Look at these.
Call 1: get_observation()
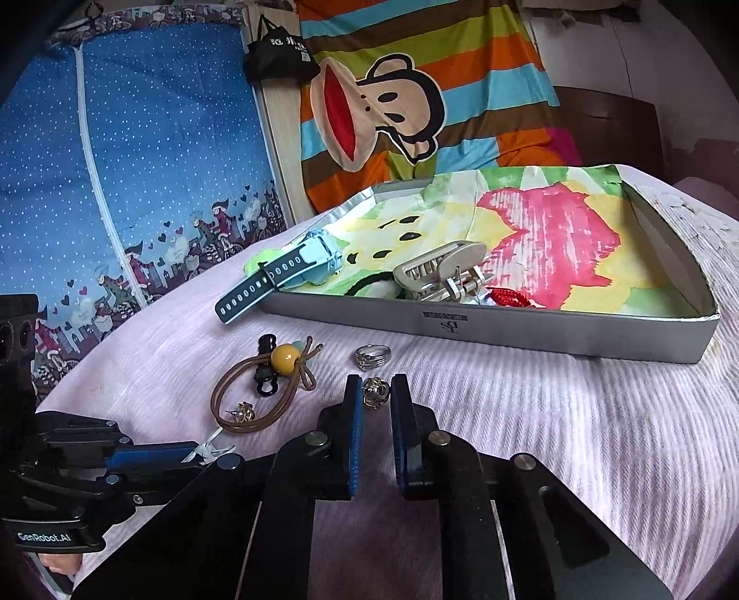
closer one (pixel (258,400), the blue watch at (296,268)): pixel (258,400)
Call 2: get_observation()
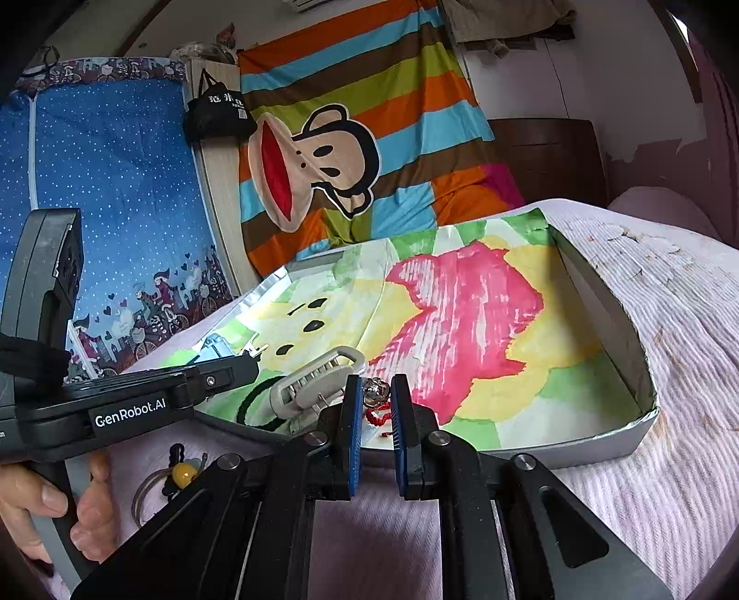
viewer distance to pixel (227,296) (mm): 1192
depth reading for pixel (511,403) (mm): 136
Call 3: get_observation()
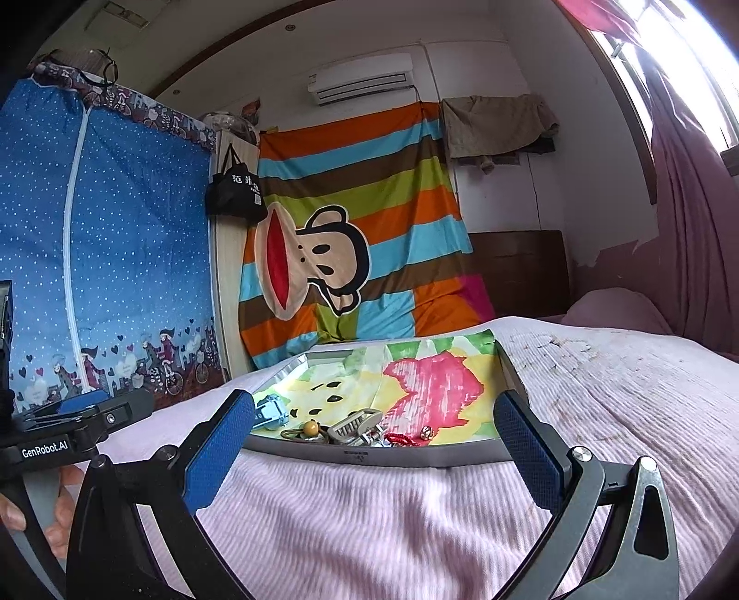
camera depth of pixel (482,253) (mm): 1565
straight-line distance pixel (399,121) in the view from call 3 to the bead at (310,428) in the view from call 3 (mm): 1959
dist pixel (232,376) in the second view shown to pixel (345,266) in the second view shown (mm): 225
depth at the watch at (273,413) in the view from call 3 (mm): 302
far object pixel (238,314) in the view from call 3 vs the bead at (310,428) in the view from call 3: pixel (238,314) in the view from call 3
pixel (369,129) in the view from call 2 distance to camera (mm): 1234
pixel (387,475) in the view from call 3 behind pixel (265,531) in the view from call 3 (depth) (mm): 61
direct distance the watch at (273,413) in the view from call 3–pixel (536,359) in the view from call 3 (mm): 373
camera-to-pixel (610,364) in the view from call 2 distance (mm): 119
